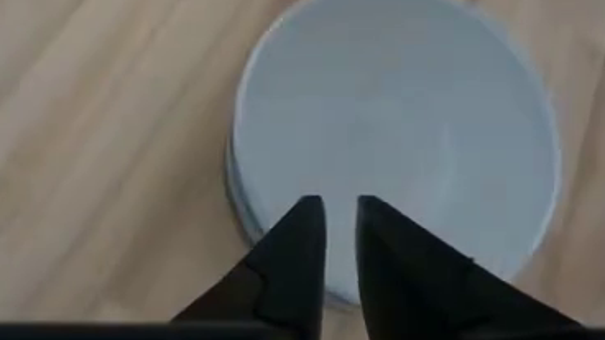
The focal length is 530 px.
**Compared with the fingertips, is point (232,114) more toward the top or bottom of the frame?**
top

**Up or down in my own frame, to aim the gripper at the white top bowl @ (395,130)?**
down

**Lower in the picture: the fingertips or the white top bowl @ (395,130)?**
the fingertips

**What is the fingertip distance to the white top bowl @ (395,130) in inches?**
6.4 in

